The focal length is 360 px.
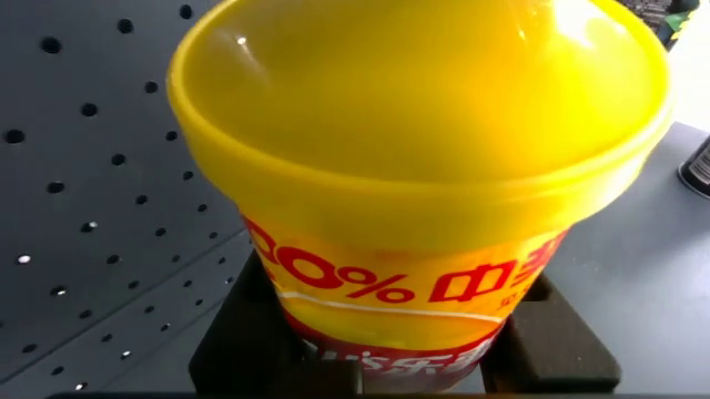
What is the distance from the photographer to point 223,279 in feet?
0.85

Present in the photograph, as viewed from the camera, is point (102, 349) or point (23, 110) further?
point (102, 349)

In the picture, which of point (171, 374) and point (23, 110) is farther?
point (171, 374)

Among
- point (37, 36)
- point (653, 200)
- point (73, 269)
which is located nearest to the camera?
point (37, 36)

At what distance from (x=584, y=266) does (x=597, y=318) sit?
0.05 meters

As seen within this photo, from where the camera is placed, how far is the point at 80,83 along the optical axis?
155 millimetres

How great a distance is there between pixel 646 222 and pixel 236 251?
0.35 metres

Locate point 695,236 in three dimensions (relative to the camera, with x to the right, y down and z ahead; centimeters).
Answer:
(28.6, 2.4, 30.1)

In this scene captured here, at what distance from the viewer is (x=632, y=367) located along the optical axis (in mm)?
222

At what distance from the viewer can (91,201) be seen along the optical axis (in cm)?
17.8

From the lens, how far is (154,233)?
0.685 feet

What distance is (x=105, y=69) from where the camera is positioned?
160mm

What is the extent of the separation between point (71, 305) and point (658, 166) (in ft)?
1.68

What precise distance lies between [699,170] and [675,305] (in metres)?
0.16

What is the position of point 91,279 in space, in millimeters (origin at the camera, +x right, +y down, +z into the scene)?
(-143, 39, 194)

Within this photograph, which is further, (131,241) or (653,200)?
(653,200)

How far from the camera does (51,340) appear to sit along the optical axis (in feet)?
0.63

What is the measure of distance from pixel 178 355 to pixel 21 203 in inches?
5.09

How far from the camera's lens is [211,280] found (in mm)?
253

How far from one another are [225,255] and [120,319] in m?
0.07

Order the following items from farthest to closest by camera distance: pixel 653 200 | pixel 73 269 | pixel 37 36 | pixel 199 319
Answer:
1. pixel 653 200
2. pixel 199 319
3. pixel 73 269
4. pixel 37 36

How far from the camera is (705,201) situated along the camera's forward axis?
0.33 m

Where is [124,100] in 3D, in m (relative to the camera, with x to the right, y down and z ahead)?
(-0.110, -0.051, 0.171)
